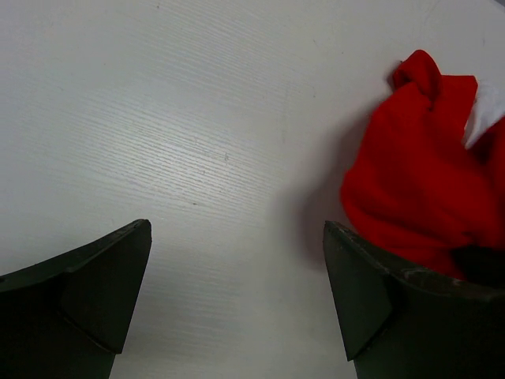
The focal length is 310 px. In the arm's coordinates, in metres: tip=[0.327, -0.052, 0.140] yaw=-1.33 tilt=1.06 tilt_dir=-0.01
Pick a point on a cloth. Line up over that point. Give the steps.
Cloth: at (423, 197)
Where the gripper would land: (181, 227)
Offset right in the image ≈ 0.159 m
Offset up in the image ≈ 0.024 m
Image right, in the arm's axes = (cos(yaw), sin(yaw)) = (cos(-1.33), sin(-1.33)) = (0.238, -0.971)
Image up, in the arm's axes = (-sin(yaw), cos(yaw)) = (0.971, 0.238)
Move = offset right * image right + offset up * image up = 0.159 * (0.238, -0.971) + 0.024 * (0.971, 0.238) = (0.061, -0.149) m
New position = tip + move = (0.327, -0.052) + (0.061, -0.149) = (0.388, -0.201) m
Distance to move = sqrt(0.061^2 + (-0.149)^2) = 0.161 m
Lined up before the move (within 0.02 m)? 0.161 >= 0.02, so no
